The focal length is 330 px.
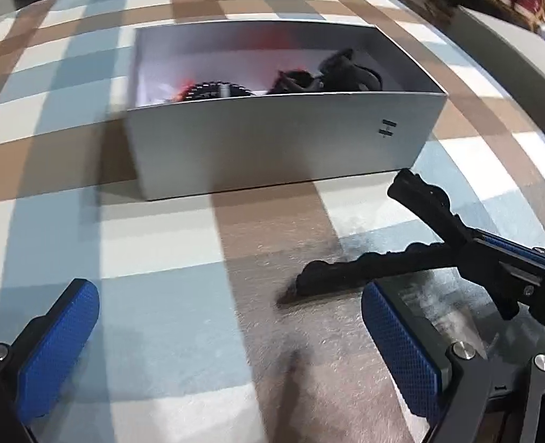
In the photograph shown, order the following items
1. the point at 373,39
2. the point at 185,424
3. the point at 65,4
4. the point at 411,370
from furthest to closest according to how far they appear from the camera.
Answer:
the point at 65,4, the point at 373,39, the point at 185,424, the point at 411,370

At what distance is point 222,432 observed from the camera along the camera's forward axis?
0.118m

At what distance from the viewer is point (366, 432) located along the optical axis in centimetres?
12.3

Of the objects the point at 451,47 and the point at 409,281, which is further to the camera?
the point at 451,47

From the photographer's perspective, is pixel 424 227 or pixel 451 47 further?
pixel 451 47

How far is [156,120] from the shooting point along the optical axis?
0.437ft

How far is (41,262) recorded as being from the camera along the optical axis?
0.145m

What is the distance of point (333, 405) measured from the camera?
130mm

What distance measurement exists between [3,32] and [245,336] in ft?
1.690

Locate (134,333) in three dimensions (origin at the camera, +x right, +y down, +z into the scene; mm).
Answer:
(-62, 53, 136)

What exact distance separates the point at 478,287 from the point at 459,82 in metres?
0.267

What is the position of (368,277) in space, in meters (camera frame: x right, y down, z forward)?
(0.047, 0.027, 0.153)

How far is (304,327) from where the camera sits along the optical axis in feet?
0.492

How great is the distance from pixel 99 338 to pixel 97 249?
49mm

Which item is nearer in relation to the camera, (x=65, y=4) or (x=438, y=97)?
(x=438, y=97)

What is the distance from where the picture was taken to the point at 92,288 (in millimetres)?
102

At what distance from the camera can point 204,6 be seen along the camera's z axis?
35.1cm

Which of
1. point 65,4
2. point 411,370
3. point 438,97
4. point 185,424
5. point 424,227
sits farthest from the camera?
point 65,4

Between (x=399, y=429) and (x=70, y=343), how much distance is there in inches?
5.59

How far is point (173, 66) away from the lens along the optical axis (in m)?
0.203

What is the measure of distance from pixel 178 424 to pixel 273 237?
0.105m

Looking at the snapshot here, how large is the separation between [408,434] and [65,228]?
0.688ft

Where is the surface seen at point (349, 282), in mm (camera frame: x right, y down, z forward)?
(37, 30, 155)
